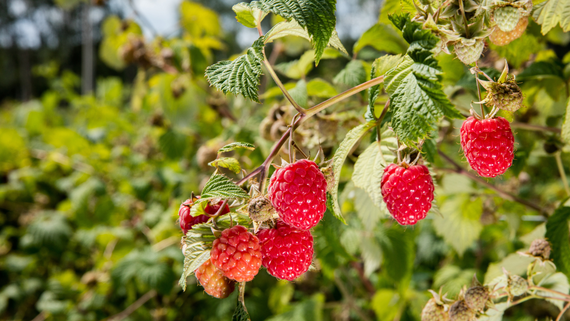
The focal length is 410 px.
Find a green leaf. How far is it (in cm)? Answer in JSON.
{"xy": [416, 85], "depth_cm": 12.1}
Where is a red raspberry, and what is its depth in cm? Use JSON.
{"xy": [299, 193], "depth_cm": 13.2}
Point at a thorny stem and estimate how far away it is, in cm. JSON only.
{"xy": [304, 118], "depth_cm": 14.3}
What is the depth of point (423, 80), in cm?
11.9
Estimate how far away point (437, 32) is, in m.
0.123
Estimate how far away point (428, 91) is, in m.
0.118
